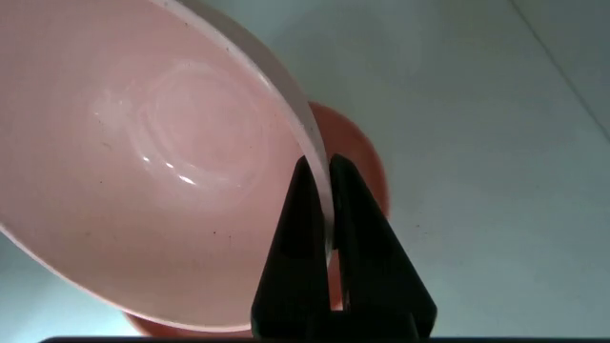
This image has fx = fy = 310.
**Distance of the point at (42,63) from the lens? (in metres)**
Approx. 0.122 meters.

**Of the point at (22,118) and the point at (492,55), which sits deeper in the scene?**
The point at (492,55).

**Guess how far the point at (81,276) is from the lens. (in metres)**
Approx. 0.139 meters.

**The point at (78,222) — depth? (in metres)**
Approx. 0.145 meters.

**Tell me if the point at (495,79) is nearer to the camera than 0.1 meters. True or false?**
False.

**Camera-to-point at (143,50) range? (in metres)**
Approx. 0.127 meters.

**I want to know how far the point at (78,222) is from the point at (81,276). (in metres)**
Approx. 0.025 meters.

